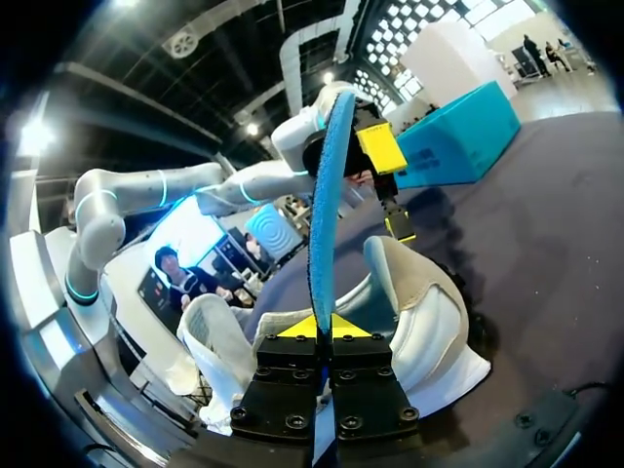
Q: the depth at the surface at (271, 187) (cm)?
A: About 46.0 cm
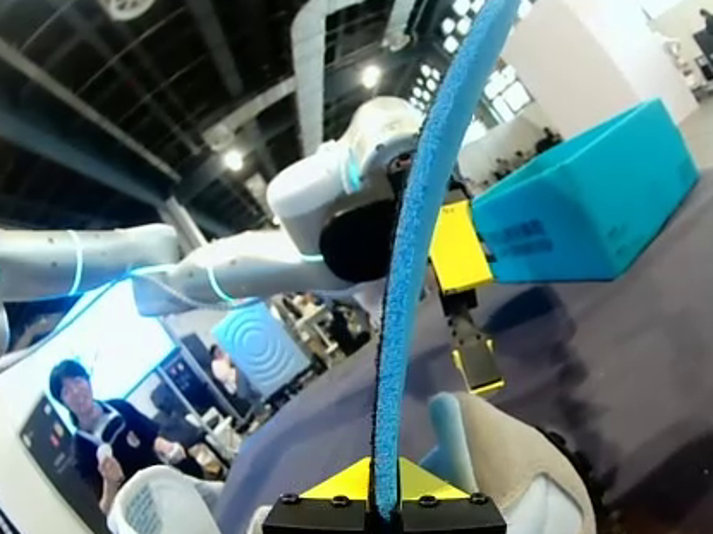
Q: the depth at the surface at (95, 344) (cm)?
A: About 173.2 cm
